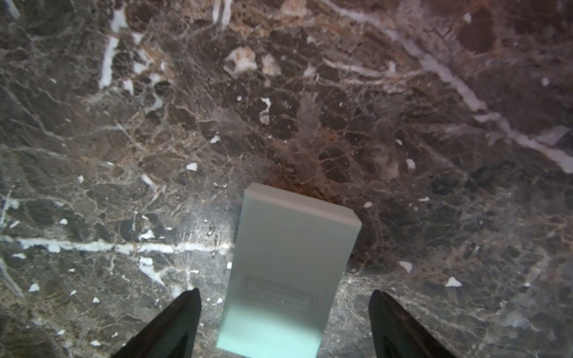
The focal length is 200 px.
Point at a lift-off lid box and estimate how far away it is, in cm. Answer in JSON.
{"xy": [291, 254], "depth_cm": 9.0}
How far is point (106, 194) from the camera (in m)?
0.12
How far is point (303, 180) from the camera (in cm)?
11.1
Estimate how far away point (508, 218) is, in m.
0.11
